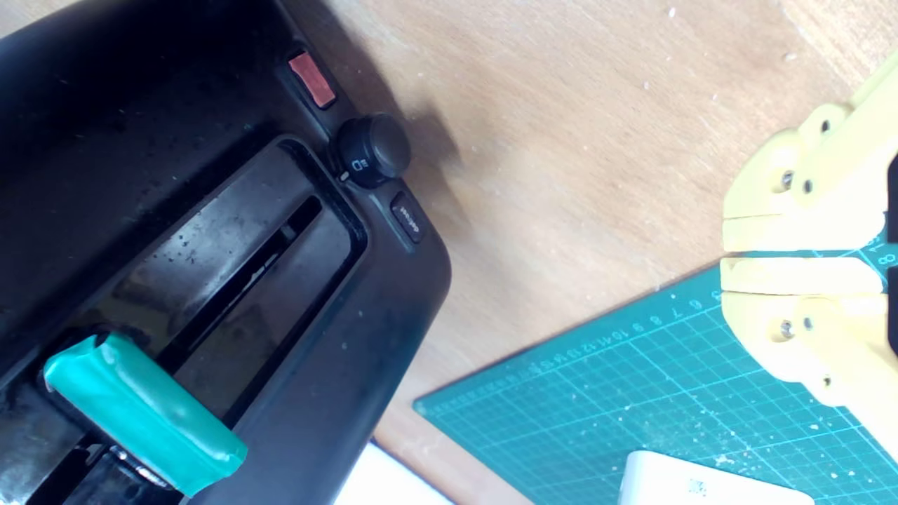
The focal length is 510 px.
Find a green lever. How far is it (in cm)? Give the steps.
Location: (140, 413)
Edge pixels: (67, 347), (228, 476)
Size in the image = √((228 - 67)² + (476 - 347)²) = 206 px
Physical size ≈ 6.3 cm
Distance from the camera = focal length · physical size / size in the image = 510 · 6.3 / 206 = 15.6 cm
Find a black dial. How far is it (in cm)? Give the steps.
Location: (372, 149)
Edge pixels: (355, 118), (387, 181)
Size in the image = √((387 - 355)² + (181 - 118)²) = 71 px
Physical size ≈ 3.5 cm
Distance from the camera = focal length · physical size / size in the image = 510 · 3.5 / 71 = 25.1 cm
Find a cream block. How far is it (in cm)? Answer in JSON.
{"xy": [701, 484], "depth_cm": 40.3}
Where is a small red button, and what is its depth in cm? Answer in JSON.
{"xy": [311, 78], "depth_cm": 26.1}
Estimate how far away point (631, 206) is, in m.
0.30
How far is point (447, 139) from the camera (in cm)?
31.9
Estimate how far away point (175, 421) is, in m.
0.16
